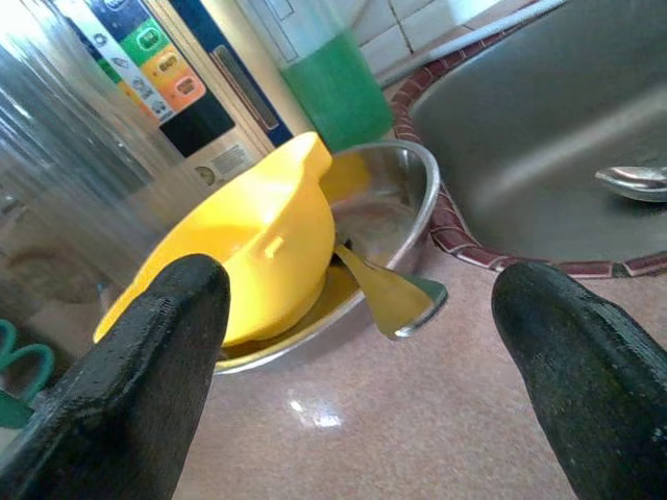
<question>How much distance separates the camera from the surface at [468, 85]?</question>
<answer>15.1 inches.</answer>
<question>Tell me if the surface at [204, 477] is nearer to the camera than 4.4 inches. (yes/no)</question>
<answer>No.</answer>
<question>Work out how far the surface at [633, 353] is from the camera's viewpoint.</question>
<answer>2.4 inches.</answer>
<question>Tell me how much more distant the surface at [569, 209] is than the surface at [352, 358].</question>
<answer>8.3 inches.</answer>
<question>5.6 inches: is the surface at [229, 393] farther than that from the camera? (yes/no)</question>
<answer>Yes.</answer>
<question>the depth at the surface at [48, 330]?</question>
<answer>10.1 inches.</answer>
